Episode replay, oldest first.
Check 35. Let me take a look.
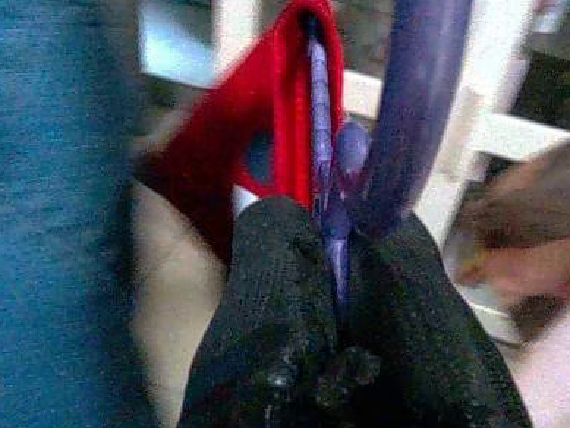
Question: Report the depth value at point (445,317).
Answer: 0.065 meters

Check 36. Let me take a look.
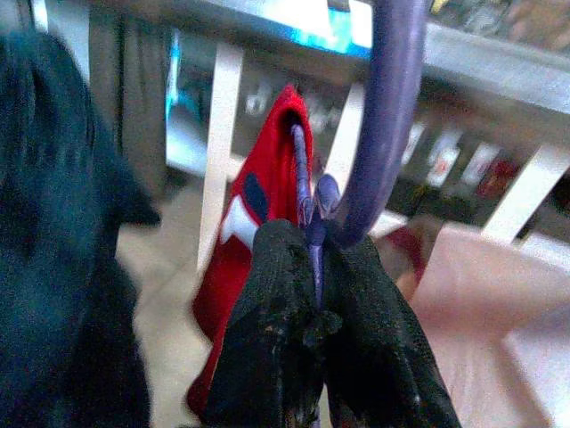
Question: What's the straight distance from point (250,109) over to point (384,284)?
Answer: 0.855 meters

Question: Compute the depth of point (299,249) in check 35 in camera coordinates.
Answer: 0.074 meters

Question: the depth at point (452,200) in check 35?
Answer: 1.039 meters

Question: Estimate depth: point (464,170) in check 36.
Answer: 0.790 meters

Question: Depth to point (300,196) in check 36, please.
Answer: 0.116 meters

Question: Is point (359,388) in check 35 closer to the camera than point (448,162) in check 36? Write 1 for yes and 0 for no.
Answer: 1

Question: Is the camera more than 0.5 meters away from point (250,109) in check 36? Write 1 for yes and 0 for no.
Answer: 1

